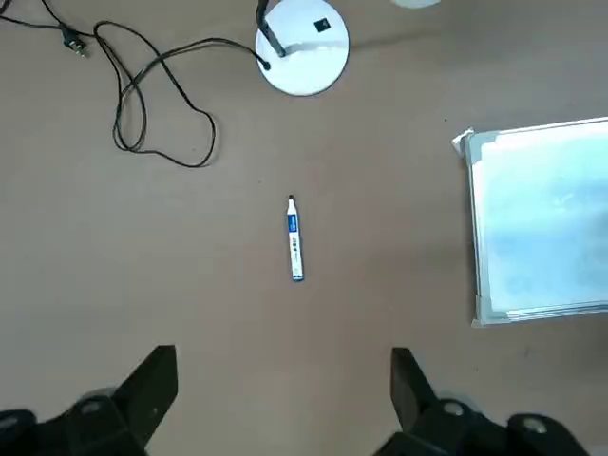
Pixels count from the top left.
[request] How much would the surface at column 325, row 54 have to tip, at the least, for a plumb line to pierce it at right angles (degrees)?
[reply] 5
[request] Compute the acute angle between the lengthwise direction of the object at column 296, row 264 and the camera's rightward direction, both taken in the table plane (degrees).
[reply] 85
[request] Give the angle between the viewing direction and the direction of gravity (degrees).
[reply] 7
